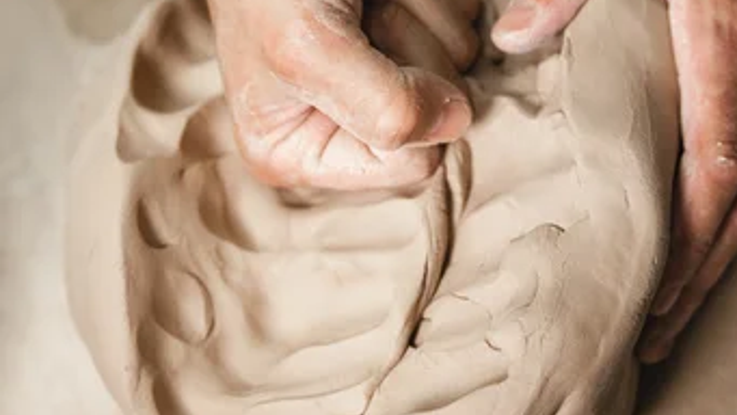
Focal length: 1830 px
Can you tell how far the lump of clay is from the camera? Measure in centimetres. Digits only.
59.9
